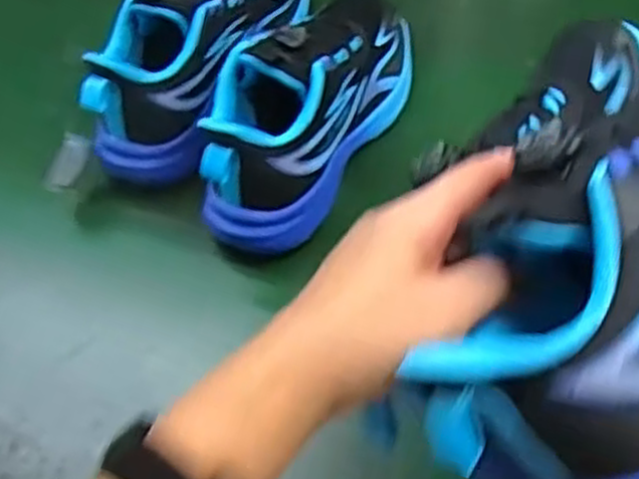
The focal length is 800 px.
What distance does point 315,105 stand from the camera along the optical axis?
0.52 m

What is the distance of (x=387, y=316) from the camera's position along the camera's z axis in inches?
11.35

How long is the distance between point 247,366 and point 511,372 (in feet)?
0.29

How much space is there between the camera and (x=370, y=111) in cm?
59.8

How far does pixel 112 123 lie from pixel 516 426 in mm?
384

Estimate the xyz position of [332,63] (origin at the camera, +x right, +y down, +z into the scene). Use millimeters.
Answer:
(9, -121, 546)

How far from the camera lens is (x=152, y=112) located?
57.2 cm

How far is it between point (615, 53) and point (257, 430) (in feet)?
0.91

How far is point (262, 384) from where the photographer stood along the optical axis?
0.906ft

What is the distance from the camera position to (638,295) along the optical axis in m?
0.27

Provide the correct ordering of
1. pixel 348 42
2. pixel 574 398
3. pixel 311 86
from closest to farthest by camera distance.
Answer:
1. pixel 574 398
2. pixel 311 86
3. pixel 348 42

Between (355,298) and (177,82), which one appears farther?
(177,82)

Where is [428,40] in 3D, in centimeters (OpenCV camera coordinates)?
(15.8, -28.7, 114.3)

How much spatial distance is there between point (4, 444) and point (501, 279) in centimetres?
34.6

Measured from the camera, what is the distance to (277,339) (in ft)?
0.93

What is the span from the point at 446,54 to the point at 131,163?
680 mm

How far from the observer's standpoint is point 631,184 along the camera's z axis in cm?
27.8

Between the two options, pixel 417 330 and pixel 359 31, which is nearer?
pixel 417 330

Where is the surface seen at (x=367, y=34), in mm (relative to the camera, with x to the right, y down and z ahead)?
(37, -157, 608)

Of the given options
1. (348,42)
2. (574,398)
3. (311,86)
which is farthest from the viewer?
(348,42)

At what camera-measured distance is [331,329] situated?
11.25 inches

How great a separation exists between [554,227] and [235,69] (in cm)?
30.7

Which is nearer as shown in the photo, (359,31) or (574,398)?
(574,398)
